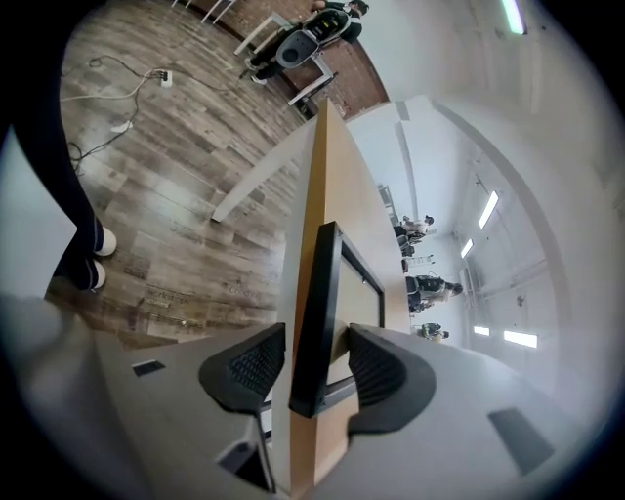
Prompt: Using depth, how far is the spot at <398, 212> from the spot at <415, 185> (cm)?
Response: Approximately 136.7 centimeters

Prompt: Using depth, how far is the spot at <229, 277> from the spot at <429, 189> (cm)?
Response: Approximately 529.1 centimeters

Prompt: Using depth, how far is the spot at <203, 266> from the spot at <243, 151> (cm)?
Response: Approximately 88.6 centimeters

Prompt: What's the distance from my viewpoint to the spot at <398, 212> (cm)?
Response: Approximately 490.8 centimeters

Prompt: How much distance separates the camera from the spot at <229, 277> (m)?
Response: Approximately 0.669 meters

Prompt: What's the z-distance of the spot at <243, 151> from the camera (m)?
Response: Approximately 0.919 meters

